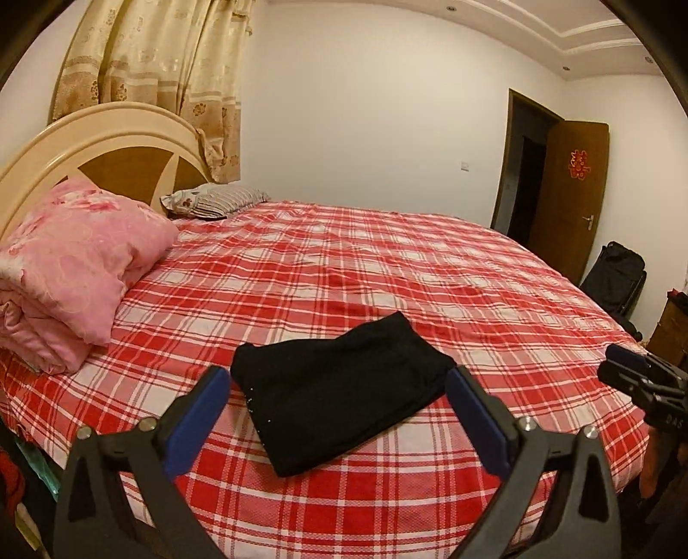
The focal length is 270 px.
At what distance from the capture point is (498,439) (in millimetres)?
64

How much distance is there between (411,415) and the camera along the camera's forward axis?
0.969 ft

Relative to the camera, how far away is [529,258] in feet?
3.32

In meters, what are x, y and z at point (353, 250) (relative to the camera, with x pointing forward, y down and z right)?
(0.791, -0.129, 0.054)

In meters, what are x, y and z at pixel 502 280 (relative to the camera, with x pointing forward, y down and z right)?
(0.711, -0.041, 0.526)

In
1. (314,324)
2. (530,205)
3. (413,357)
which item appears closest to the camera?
(413,357)

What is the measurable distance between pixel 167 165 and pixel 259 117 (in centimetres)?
138.8

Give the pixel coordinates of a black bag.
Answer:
(615, 280)

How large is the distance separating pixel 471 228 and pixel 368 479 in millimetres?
1511

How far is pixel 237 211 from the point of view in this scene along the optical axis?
3.758 feet

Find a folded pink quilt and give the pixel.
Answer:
(73, 275)

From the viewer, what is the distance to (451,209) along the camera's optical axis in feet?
7.57

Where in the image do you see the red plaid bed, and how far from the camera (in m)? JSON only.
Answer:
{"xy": [387, 267], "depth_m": 0.701}

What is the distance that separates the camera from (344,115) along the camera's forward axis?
75.41 inches

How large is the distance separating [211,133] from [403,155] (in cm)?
162.8

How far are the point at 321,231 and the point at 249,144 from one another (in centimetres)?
170.4

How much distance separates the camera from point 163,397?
0.889 ft

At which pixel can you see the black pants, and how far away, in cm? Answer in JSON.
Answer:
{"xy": [340, 389], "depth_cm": 30.3}

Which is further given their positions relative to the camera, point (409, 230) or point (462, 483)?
point (409, 230)

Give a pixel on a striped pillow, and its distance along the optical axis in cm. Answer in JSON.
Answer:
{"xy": [215, 200], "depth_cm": 103.3}

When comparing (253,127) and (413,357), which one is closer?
(413,357)

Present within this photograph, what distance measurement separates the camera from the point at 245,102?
1805 millimetres

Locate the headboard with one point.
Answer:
(108, 133)
